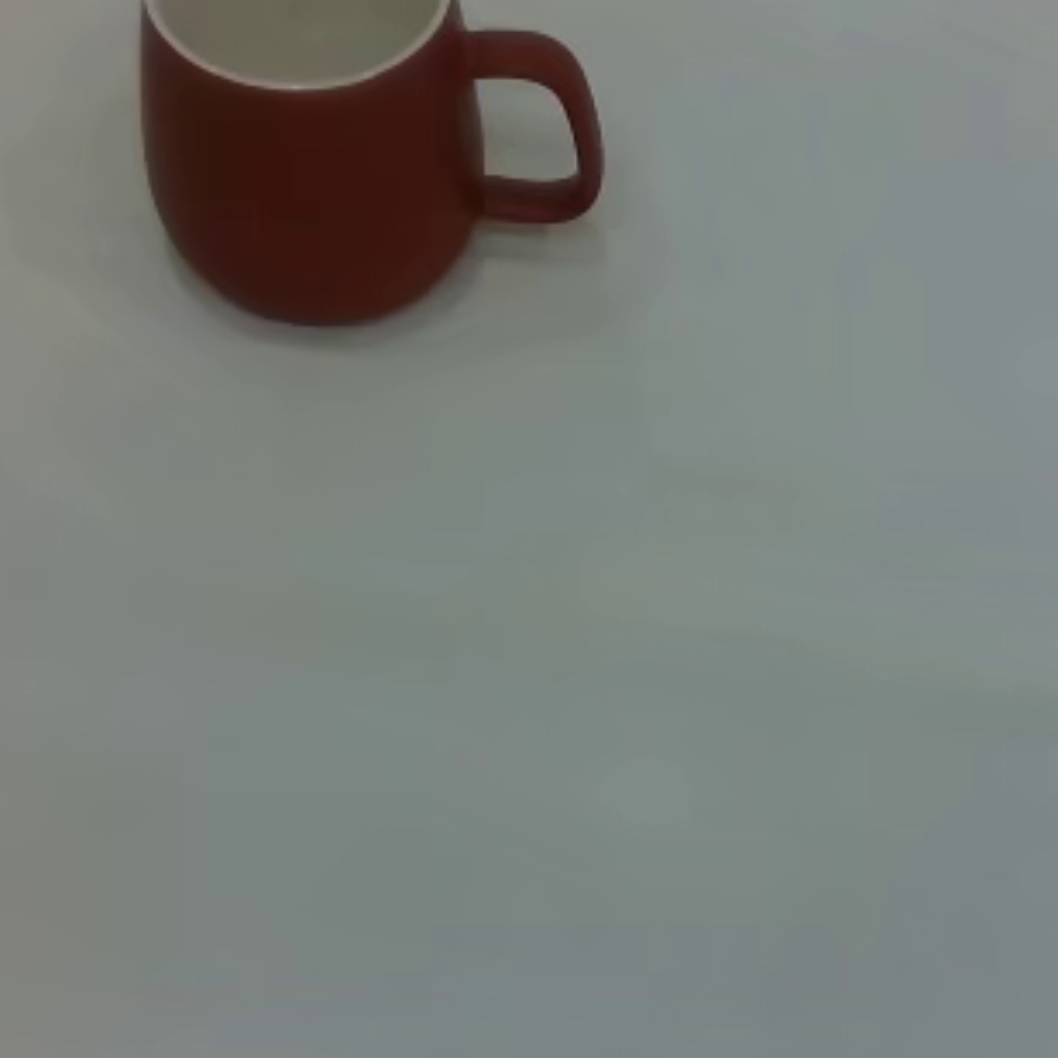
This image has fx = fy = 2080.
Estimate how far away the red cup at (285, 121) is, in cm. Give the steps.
Actual span ≈ 9.2 cm
Endpoints: (151, 193), (464, 27)
Apparent span = √((464 - 151)² + (193 - 27)²) = 354 px
Distance = focal length · actual span / apparent span = 2080 · 9.2 / 354 = 54.1 cm
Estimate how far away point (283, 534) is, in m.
0.53
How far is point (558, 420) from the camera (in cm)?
54.5
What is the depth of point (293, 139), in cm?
49.9
